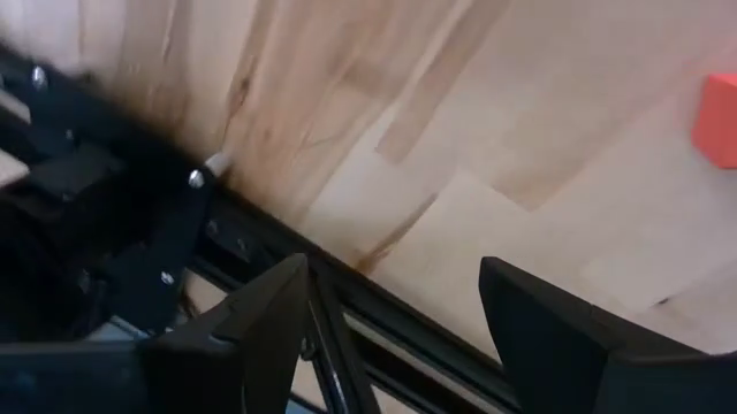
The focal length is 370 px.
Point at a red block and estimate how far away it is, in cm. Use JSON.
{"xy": [715, 130], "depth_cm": 14.5}
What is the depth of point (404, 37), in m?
0.169
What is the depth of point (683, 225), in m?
0.178
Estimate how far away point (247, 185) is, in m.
0.241
